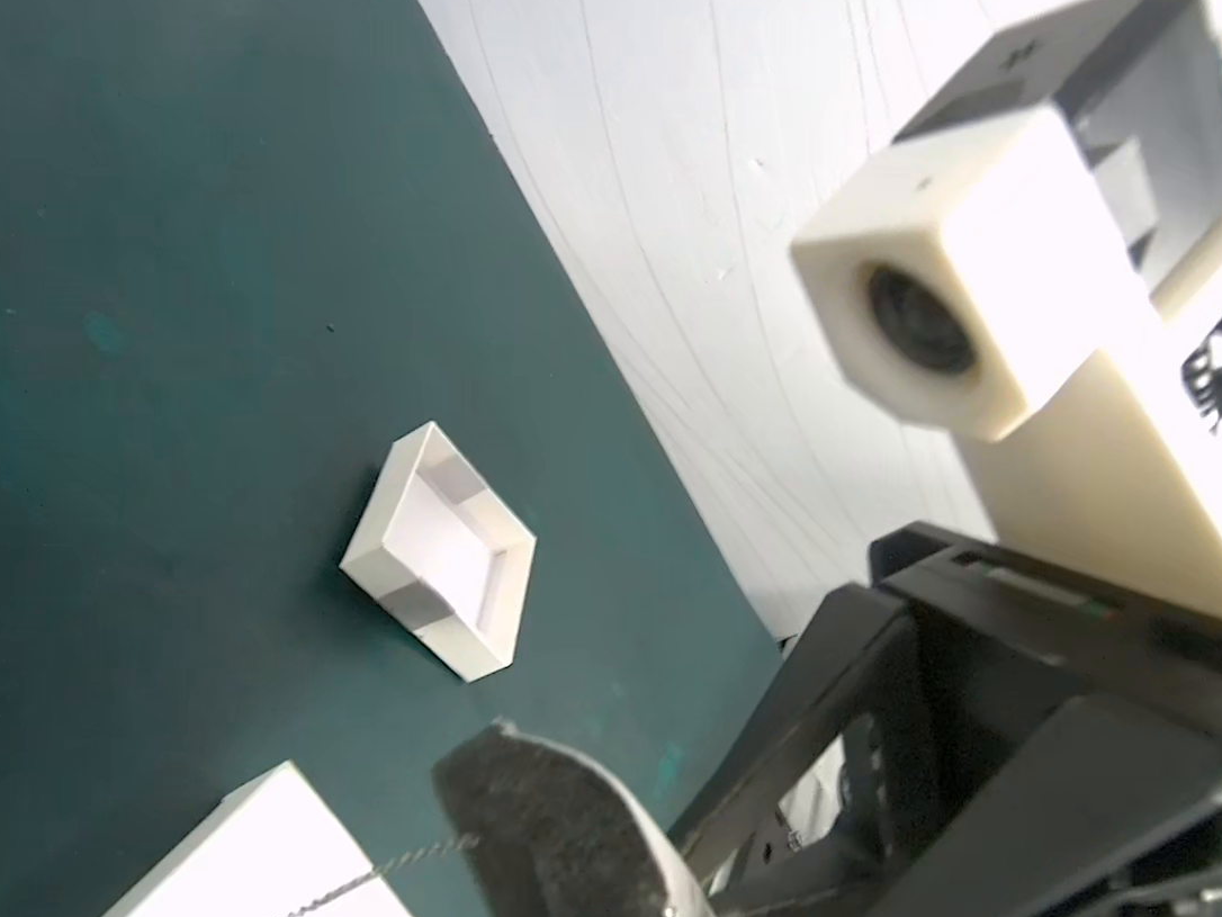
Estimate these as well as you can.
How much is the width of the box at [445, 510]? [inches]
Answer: 3.2 inches
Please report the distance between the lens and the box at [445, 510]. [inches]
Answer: 13.8 inches
